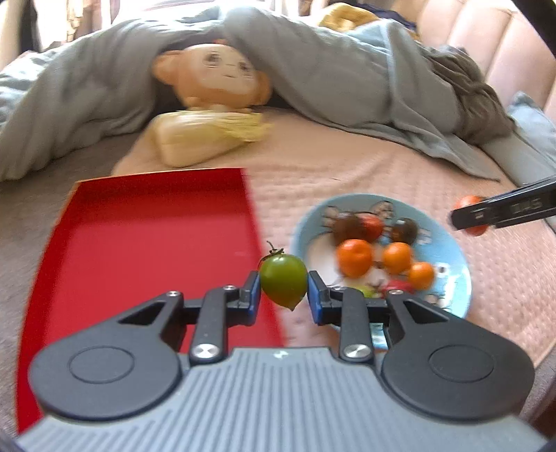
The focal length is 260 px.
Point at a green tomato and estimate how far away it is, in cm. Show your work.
Position in the image: (282, 272)
Opposite edges: (271, 300), (295, 256)
Apparent size = √((295 − 271)² + (300 − 256)²) = 50 px
True size ≈ 2.9 cm
Depth = focal length × true size ÷ apparent size = 260 × 2.9 ÷ 50 = 15.1 cm
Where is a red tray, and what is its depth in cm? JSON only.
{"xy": [130, 239], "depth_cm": 25.8}
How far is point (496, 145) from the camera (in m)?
0.51
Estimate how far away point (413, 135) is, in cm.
47.7
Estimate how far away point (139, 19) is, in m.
0.41
